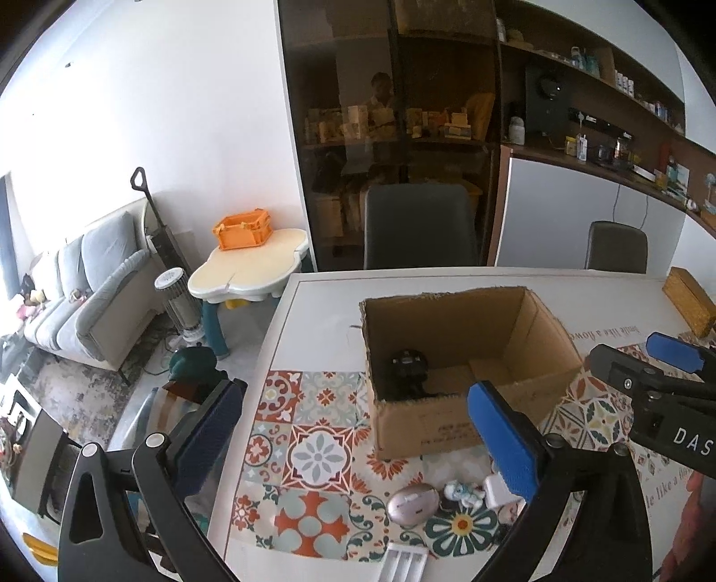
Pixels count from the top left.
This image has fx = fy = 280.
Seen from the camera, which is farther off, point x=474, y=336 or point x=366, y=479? Point x=474, y=336 is deeper.
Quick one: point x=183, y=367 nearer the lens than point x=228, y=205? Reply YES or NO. YES
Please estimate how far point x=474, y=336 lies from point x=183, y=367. Close to 463 mm.
